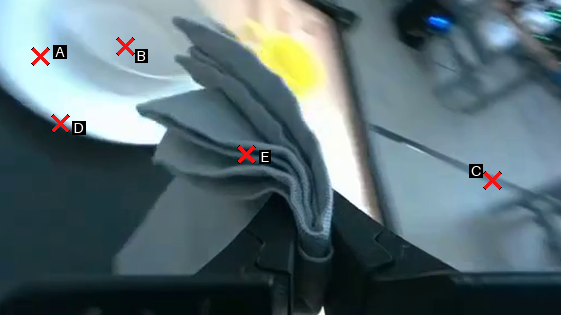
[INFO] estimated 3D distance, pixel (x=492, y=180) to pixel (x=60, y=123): 3.588 metres.
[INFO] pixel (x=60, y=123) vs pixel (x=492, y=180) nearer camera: Pixel (x=60, y=123).
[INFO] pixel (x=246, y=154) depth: 0.105 metres.
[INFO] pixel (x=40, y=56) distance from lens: 0.331 metres.
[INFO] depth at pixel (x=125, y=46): 0.402 metres.
